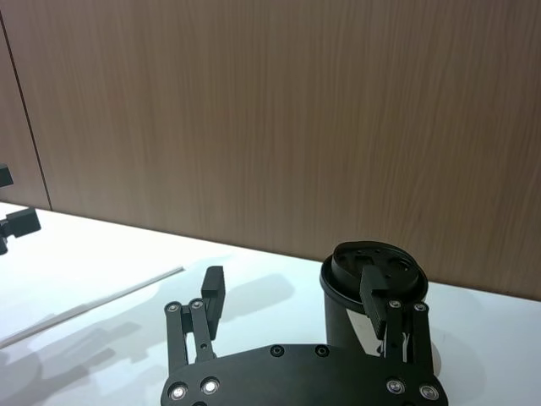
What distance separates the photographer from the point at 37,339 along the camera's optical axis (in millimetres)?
341

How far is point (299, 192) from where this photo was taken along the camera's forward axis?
45.4cm

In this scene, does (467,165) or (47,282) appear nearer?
(467,165)

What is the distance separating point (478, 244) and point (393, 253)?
184mm

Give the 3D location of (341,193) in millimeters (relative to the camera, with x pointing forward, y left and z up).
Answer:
(436, -91, 13)

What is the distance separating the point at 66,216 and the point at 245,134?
39.9 centimetres

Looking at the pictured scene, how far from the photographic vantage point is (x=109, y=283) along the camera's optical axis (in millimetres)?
429

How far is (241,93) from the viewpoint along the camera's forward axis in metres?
0.429

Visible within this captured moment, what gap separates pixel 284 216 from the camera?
476 millimetres

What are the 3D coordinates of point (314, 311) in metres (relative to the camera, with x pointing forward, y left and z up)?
(0.383, -0.050, -0.125)

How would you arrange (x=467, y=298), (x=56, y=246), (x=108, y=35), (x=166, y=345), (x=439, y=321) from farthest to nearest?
(x=56, y=246) → (x=108, y=35) → (x=467, y=298) → (x=439, y=321) → (x=166, y=345)

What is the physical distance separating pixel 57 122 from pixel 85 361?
16.09 inches

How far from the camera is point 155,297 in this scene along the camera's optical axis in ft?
1.325

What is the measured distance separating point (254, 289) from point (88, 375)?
0.638 ft

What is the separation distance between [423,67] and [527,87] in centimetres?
10.1

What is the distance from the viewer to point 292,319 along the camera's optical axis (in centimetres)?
37.1

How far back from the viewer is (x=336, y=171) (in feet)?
1.402

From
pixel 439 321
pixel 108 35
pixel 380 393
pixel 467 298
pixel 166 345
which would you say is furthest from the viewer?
pixel 108 35

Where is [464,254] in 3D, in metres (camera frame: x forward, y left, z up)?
(0.415, -0.242, -0.064)

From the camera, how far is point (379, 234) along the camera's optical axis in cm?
44.1

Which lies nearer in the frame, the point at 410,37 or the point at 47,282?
the point at 410,37

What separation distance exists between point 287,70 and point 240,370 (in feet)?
1.189

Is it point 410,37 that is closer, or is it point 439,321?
point 410,37
